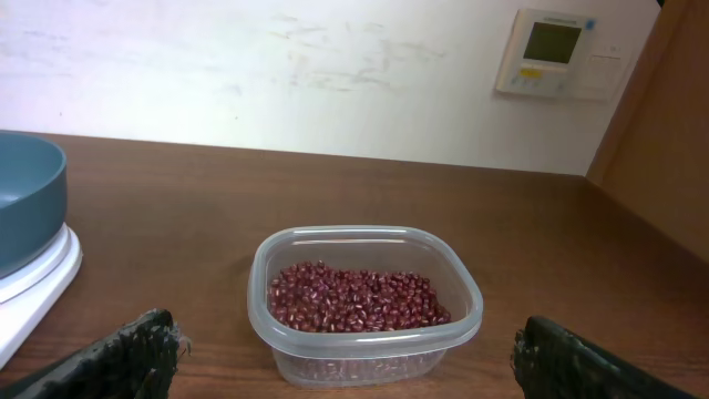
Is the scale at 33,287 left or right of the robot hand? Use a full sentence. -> With the gripper as reference, the scale at 33,287 sits to the left.
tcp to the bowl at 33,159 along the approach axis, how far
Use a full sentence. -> Looking down the gripper's axis, the fingertips are behind the bowl at 33,159 by 22.9 cm.
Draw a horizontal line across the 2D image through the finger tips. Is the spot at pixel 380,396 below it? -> Yes.
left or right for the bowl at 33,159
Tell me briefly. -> The bowl at 33,159 is positioned to the gripper's left.
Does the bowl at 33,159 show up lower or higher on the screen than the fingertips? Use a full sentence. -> In the picture, the bowl at 33,159 appears higher than the fingertips.
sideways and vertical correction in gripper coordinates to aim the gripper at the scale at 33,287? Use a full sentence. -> The gripper should go 24.3 cm to the left and 10.3 cm down.
